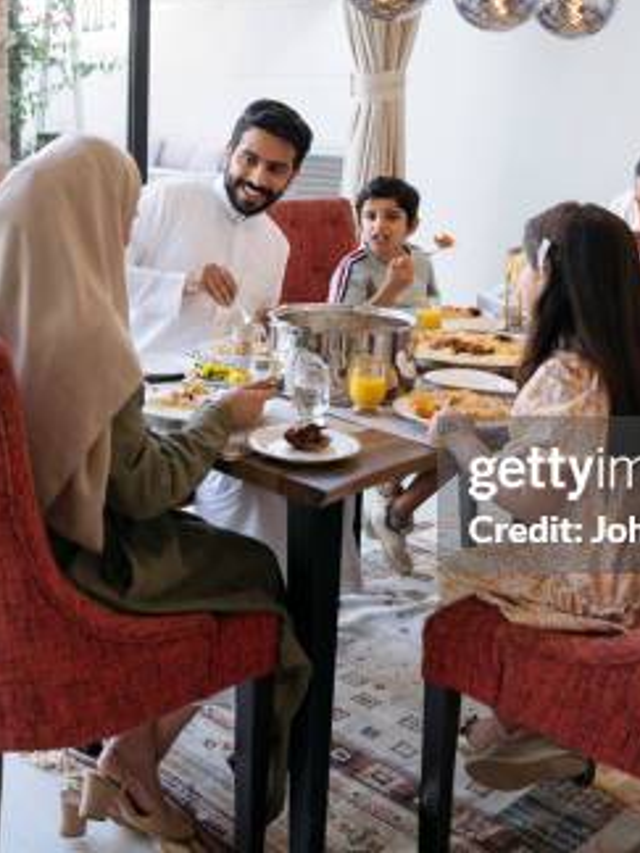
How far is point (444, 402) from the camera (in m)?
2.068
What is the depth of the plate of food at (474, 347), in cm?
255.7
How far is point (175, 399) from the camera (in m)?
2.068
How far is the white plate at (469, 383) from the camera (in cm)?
226.2
